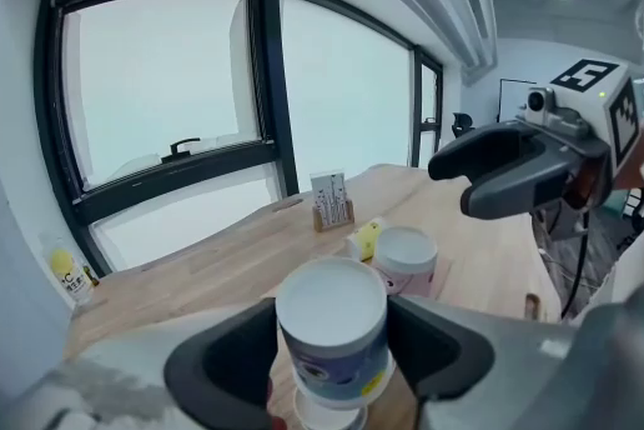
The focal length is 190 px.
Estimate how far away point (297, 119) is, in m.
0.934
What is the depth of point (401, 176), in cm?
81.0
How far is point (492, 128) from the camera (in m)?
0.143
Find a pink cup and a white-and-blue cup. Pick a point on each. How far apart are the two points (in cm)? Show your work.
Pink cup: pixel (406, 254), depth ≈ 14.2 cm
White-and-blue cup: pixel (331, 303), depth ≈ 7.8 cm
Difference across the image ≈ 6.2 cm
Depth difference = 14.2 − 7.8 = 6.4 cm
Distance = √(difference across the image² + depth difference²) = √(6.2² + 6.4²) = 8.9 cm
